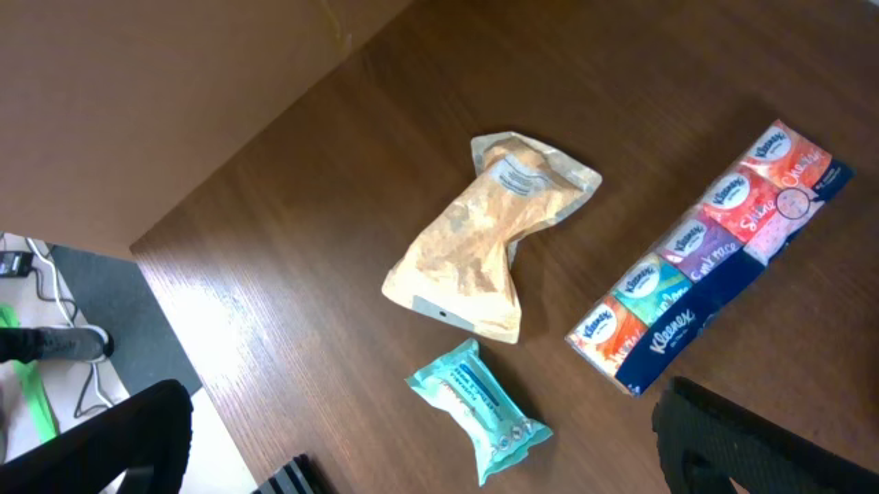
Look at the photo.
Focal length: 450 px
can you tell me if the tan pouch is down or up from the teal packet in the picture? up
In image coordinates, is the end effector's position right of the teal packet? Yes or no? no
